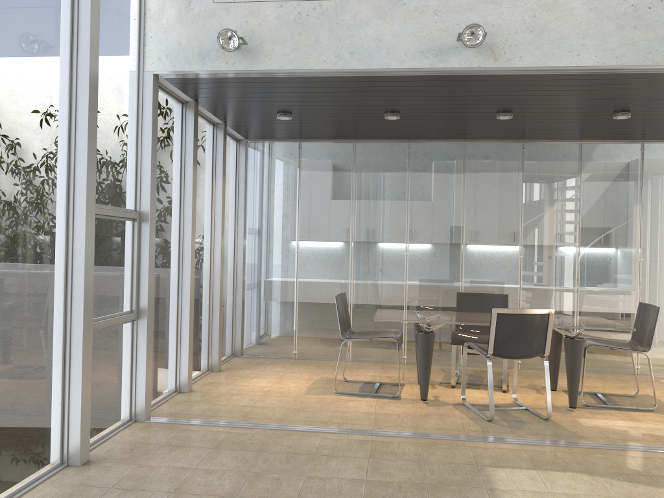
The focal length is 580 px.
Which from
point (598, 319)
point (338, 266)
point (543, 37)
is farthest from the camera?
point (338, 266)

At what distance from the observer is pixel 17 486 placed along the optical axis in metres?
3.11

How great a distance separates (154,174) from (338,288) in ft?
10.3

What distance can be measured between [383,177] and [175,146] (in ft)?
8.87

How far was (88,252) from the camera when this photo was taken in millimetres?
3555

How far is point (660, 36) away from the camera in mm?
4012

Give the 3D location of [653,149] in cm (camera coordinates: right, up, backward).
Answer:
(370, 114, -661)

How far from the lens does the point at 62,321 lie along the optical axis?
11.5 feet

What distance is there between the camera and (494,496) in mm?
3221

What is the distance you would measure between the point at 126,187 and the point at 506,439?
132 inches

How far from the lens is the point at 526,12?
4113mm

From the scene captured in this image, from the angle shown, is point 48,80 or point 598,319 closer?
point 48,80

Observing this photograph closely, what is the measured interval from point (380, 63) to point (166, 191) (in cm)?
215

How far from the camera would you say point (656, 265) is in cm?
661

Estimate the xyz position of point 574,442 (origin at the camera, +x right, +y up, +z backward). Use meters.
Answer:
(1.75, -1.40, -4.16)

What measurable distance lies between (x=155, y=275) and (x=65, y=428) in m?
1.60

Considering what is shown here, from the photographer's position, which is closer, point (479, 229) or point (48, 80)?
point (48, 80)

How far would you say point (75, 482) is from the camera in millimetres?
3282

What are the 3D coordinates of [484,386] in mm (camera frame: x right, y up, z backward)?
(1555, -1402, -5880)

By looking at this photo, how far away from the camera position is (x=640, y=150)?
21.7ft

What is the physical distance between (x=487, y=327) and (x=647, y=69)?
306 cm

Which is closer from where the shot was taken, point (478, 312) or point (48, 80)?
point (48, 80)

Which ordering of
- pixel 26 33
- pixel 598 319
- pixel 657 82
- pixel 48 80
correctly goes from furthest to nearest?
pixel 598 319 > pixel 657 82 > pixel 48 80 > pixel 26 33
